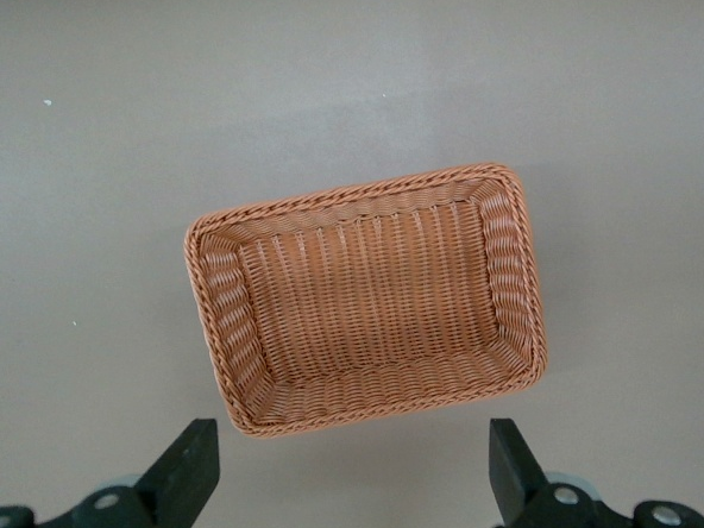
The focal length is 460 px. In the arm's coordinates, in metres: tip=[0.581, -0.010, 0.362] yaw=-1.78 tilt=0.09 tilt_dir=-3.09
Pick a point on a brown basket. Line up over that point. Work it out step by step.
Brown basket: at (382, 297)
Going straight down, the gripper lands at: (367, 259)
Gap right in the picture ≈ 0.016 m
Gap up in the picture ≈ -0.042 m
Picture right, in the arm's axes = (cos(yaw), sin(yaw)) = (cos(-1.78), sin(-1.78)) = (-0.208, -0.978)
Picture up, in the arm's axes = (-sin(yaw), cos(yaw)) = (0.978, -0.208)
Move = gap right × picture right + gap up × picture up = 0.016 × (-0.208, -0.978) + (-0.042) × (0.978, -0.208) = (-0.044, -0.007) m
New position = tip + move = (0.581, -0.010) + (-0.044, -0.007) = (0.537, -0.017) m
Distance to move = √((-0.044)² + (-0.007)²) = 0.045 m
Already lined up (within 0.02 m)? 0.045 ≥ 0.02, so no
